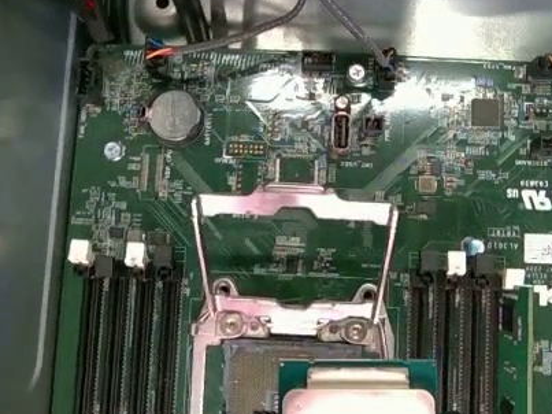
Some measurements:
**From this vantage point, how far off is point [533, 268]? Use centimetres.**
20.4

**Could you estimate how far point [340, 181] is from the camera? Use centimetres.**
21.2

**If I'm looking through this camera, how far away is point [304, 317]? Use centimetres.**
20.1

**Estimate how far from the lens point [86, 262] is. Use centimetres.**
19.9

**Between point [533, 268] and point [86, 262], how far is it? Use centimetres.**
16.7

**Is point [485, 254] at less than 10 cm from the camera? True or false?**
False.

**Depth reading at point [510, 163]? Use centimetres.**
20.8

